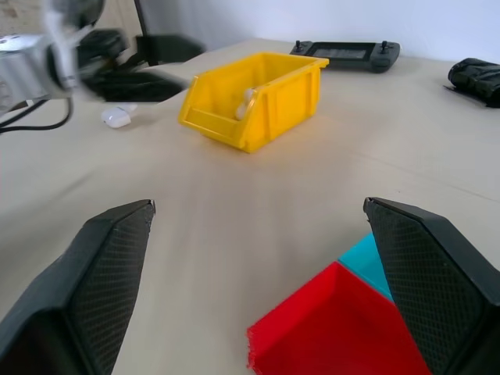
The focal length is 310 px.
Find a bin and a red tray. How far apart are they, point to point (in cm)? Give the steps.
Bin: at (283, 81), depth ≈ 36.9 cm
Red tray: at (336, 327), depth ≈ 19.3 cm
Offset across the image ≈ 21.6 cm
Depth offset = 36.9 - 19.3 = 17.6 cm
Straight-line distance = √(offset across the image² + depth offset²) = √(21.6² + 17.6²) = 27.9 cm
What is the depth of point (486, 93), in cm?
42.6
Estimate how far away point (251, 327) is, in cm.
17.3
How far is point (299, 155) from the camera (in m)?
0.380
